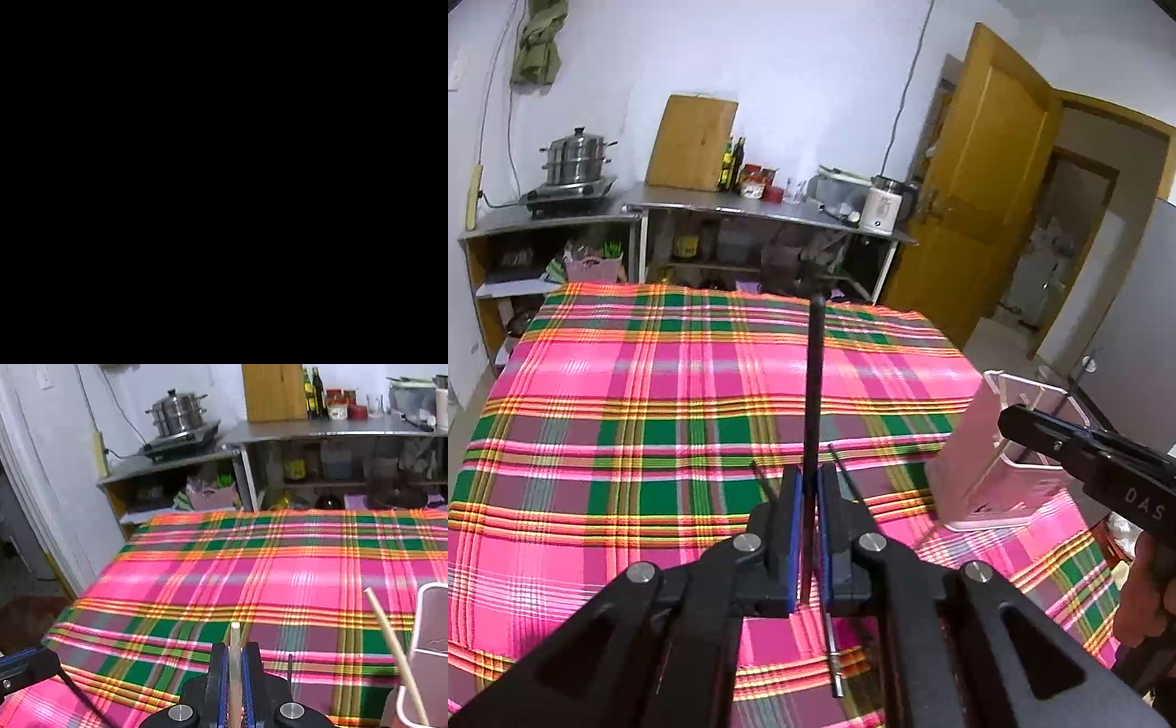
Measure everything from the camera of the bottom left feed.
Relative to the camera, the spot at (57,531) sits at a depth of 126 cm.
Relative to the camera, the spot at (320,377) sits at a depth of 133 cm.
Relative to the camera, the spot at (405,423) sits at a depth of 109 cm.
Relative to the camera, the spot at (243,427) sits at a depth of 143 cm.
